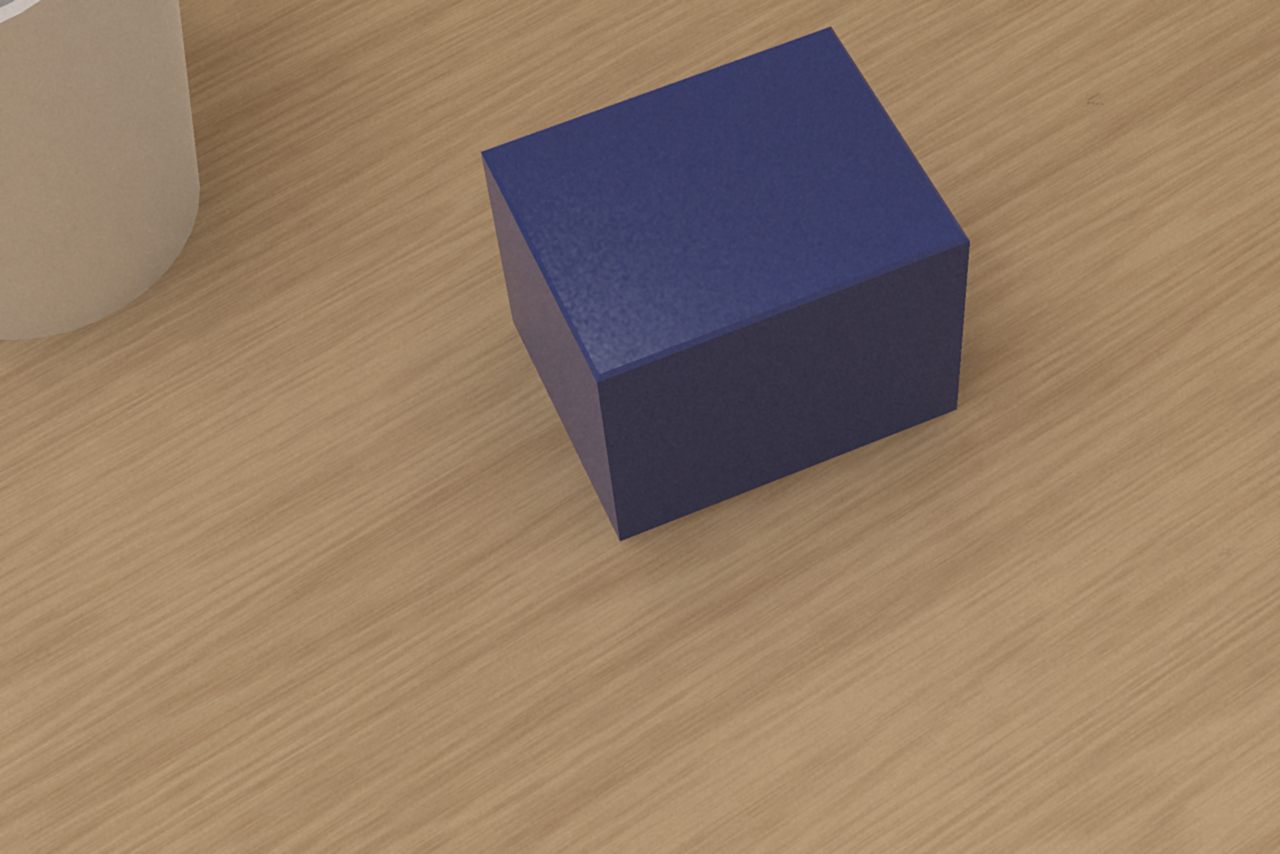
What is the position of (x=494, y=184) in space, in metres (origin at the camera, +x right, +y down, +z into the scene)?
(-0.025, -0.041, 0.400)

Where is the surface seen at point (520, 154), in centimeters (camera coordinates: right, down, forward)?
(-2.0, -4.6, 39.9)

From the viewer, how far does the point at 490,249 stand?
1.486ft

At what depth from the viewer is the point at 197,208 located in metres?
0.463

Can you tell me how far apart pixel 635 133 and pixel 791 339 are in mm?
47

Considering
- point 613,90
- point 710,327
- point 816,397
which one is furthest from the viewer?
point 613,90

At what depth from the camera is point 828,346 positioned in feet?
1.282

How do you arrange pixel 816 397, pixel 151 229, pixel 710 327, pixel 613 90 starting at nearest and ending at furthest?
pixel 710 327 < pixel 816 397 < pixel 151 229 < pixel 613 90

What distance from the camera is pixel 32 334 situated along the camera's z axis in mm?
447

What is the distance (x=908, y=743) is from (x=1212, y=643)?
2.16 inches

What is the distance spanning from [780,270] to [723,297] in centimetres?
1.1

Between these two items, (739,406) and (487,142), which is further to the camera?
(487,142)

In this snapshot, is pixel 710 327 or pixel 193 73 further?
pixel 193 73

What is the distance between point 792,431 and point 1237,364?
8.5 cm

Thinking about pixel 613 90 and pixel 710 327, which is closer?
pixel 710 327

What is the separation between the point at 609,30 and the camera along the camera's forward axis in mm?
483

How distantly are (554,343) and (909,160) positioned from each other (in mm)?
68

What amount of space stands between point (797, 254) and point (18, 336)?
0.158 meters

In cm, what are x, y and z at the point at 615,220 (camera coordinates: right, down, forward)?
(-0.4, -3.4, 39.0)

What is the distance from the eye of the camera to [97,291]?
44.2 cm

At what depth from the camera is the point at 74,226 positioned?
42.1 cm

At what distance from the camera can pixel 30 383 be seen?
1.451 ft

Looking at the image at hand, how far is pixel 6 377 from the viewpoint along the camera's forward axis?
444mm
